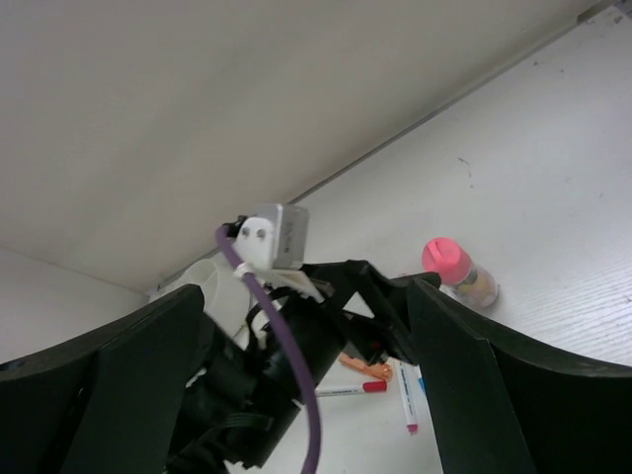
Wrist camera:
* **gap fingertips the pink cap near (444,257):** 26.9 cm.
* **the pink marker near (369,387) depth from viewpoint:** 49.9 cm.
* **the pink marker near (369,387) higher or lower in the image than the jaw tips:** Lower.
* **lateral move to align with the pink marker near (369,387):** Right: 7.2 cm.
